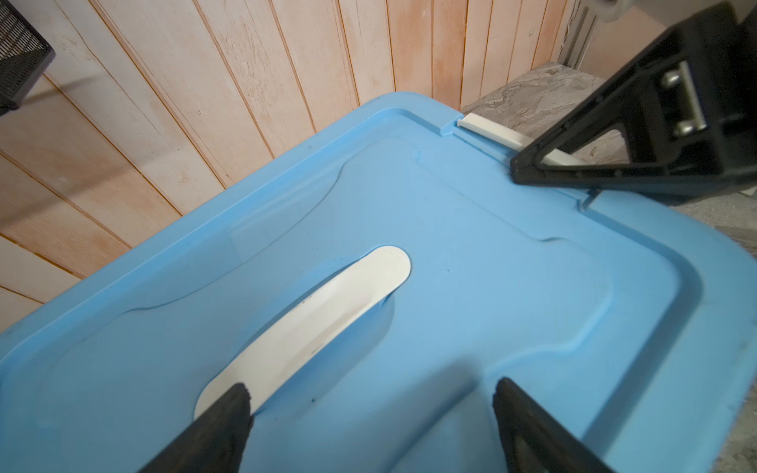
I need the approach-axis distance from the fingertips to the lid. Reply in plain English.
For the fingertips to be even with the lid, the arm must advance 32 millimetres.

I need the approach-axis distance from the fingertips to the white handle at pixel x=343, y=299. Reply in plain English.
For the fingertips to be even with the white handle at pixel x=343, y=299, the arm must advance 41 millimetres.

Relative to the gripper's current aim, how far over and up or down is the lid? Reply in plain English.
The alignment correction needed for the lid in the end effector's frame is 92 millimetres right and 18 millimetres up.

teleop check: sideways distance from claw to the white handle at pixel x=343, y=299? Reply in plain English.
Measured sideways from the fingers, the position of the white handle at pixel x=343, y=299 is 12 millimetres left.

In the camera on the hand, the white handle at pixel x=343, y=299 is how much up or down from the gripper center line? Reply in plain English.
In the gripper's frame, the white handle at pixel x=343, y=299's up/down displacement from the approach line is 8 millimetres up.

